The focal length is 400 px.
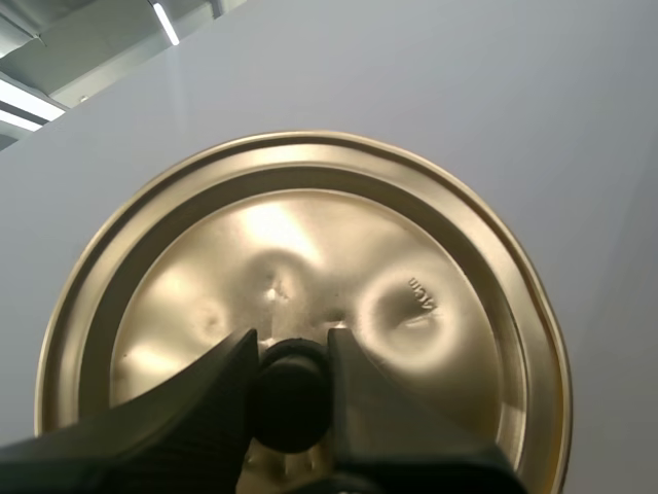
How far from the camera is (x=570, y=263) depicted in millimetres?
443

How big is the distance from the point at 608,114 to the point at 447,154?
7.57 inches

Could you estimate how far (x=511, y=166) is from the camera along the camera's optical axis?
419 millimetres

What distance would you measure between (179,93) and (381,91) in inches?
7.57

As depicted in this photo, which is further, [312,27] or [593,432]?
[593,432]

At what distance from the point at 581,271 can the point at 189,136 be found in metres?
0.440

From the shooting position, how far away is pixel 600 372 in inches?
18.41

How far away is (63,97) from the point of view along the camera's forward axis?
129.8cm

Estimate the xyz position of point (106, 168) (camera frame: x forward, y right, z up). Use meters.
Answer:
(0.362, -0.210, 0.071)

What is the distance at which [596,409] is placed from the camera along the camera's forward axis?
47.3 centimetres

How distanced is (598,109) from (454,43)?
177 mm

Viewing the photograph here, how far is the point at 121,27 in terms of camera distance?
130.6 centimetres

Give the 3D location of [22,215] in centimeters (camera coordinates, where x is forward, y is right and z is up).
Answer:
(35.1, -27.9, 2.7)

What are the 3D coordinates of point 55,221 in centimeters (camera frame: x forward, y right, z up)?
(35.4, -25.1, 2.2)

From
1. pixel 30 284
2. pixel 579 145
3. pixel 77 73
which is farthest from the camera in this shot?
pixel 77 73

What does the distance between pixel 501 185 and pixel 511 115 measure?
73mm

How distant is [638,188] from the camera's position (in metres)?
0.448

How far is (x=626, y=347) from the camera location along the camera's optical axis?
0.470m

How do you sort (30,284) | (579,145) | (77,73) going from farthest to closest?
(77,73) → (579,145) → (30,284)

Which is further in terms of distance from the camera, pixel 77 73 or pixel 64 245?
pixel 77 73

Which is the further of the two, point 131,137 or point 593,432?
point 593,432

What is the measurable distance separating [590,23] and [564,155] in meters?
0.141

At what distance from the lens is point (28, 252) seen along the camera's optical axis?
35.1 centimetres
